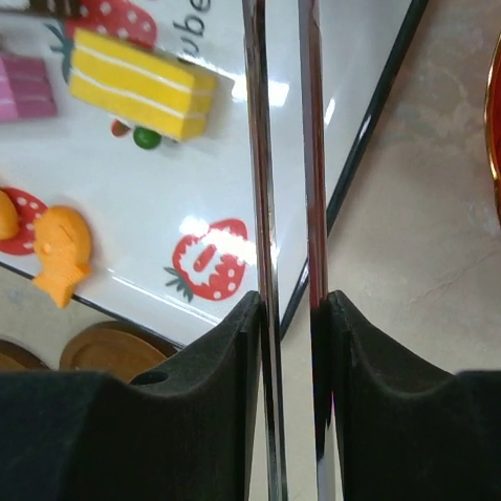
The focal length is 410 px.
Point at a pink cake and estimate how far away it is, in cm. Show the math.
Position in the image: (1, 87)
Edges: (6, 55), (6, 121)
Size in pixels = 121 - 55 = 66 px
Physical size ≈ 3.3 cm
Distance = focal length · physical size / size in pixels = 410 · 3.3 / 66 = 20.5 cm
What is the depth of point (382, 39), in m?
0.19
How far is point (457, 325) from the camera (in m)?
0.24
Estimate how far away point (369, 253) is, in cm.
23.5
